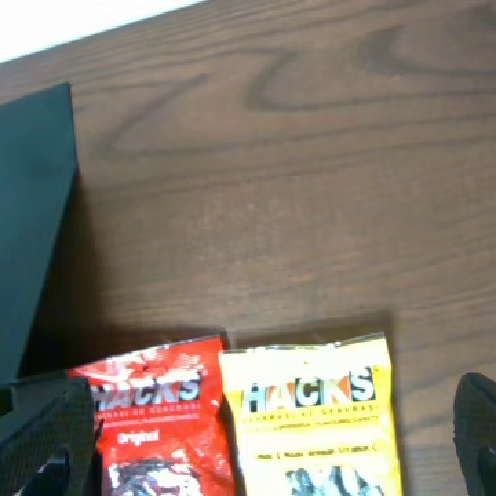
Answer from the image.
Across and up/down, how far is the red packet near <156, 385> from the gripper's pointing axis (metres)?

Shift 0.081 metres left and 0.154 metres down.

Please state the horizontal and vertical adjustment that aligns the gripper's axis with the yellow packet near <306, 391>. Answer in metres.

Go 0.025 metres right and 0.136 metres down.

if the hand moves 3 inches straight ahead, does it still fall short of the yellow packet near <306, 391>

Yes.

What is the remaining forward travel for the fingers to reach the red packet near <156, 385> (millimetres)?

Close to 179 millimetres.

